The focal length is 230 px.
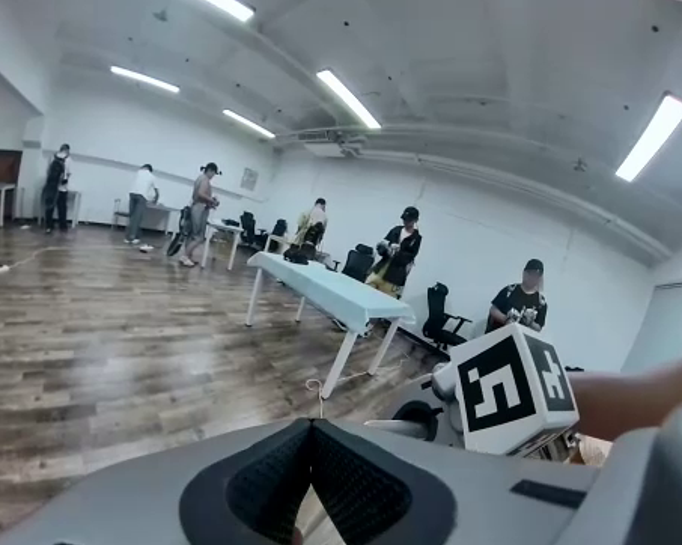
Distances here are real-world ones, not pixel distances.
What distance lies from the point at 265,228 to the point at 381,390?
5.522 m

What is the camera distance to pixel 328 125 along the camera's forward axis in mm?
4711

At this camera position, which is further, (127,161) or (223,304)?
(127,161)

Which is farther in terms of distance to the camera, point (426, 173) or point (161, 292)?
point (426, 173)

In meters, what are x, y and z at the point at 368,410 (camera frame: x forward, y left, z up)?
(1.524, -0.229, -1.027)

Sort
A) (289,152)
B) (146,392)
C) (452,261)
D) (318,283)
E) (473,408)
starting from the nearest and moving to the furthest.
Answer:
(473,408), (146,392), (318,283), (452,261), (289,152)

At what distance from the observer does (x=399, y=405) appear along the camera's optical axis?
21.1 cm

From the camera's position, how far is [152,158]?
3.831 meters

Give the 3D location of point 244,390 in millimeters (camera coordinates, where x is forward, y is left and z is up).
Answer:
(1237, 608, -751)

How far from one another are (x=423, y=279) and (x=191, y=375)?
3602mm

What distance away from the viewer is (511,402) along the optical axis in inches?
4.23

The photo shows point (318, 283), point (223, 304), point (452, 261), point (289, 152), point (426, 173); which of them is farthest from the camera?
point (289, 152)

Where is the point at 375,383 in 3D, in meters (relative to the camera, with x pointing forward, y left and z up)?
(1.952, -0.342, -1.014)

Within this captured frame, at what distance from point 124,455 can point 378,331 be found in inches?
129.89

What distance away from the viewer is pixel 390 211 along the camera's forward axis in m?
4.335

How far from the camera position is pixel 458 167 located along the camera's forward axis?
3305 millimetres

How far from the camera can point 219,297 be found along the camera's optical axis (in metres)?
2.468

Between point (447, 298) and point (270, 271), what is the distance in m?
2.904

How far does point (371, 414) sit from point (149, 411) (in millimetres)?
1452

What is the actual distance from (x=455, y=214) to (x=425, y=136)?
4.847 ft

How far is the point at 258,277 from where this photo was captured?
2.045m

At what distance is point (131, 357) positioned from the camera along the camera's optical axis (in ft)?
3.339

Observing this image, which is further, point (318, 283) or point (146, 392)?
point (318, 283)
